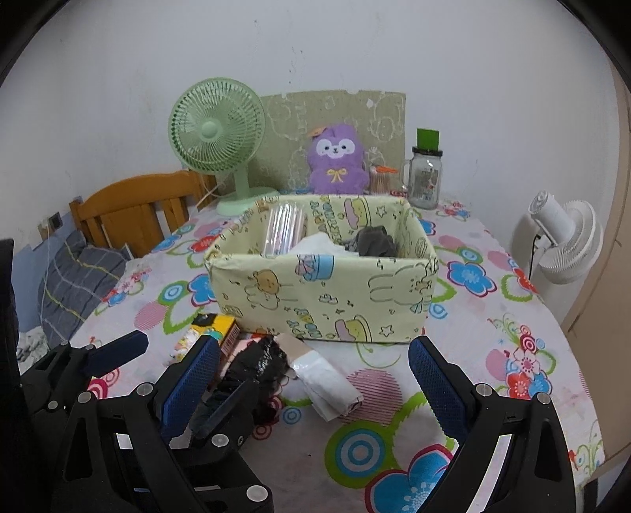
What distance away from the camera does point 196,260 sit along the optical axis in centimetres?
38.5

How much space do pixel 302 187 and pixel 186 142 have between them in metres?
0.352

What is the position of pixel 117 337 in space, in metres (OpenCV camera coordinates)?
(-0.263, 0.090, 0.238)

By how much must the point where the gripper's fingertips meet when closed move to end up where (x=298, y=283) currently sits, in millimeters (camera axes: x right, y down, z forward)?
(-13, -26, 59)

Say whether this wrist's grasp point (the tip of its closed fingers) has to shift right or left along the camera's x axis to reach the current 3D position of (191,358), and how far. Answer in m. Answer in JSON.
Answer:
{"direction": "left", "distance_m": 0.052}

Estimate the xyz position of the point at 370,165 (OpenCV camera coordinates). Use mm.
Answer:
(154, -281, 601)

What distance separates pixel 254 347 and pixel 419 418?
0.149 m

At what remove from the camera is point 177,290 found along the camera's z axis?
31.6cm

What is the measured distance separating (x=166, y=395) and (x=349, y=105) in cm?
66.9

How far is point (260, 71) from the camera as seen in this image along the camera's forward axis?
480 millimetres

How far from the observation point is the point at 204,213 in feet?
1.906

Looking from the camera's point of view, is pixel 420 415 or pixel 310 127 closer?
pixel 420 415

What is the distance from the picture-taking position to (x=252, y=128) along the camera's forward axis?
409 mm

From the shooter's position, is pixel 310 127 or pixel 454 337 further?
pixel 310 127

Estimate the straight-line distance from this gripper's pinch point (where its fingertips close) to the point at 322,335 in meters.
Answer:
0.096

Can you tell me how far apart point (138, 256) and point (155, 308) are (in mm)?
800

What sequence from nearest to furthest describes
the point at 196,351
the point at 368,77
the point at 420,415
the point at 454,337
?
the point at 196,351 < the point at 420,415 < the point at 454,337 < the point at 368,77

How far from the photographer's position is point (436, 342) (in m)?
0.217

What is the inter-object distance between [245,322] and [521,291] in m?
0.373

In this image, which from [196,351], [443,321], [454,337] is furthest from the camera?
[443,321]

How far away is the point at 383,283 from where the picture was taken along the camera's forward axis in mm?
177

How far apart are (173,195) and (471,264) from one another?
83.6cm

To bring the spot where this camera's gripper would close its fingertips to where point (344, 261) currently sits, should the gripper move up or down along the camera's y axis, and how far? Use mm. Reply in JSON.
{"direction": "up", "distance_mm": 43}

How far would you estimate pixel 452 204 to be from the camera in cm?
53.9

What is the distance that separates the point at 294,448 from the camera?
0.147 meters

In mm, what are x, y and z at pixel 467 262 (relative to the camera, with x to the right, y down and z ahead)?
(240, -12, 326)

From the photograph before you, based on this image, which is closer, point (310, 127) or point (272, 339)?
point (272, 339)
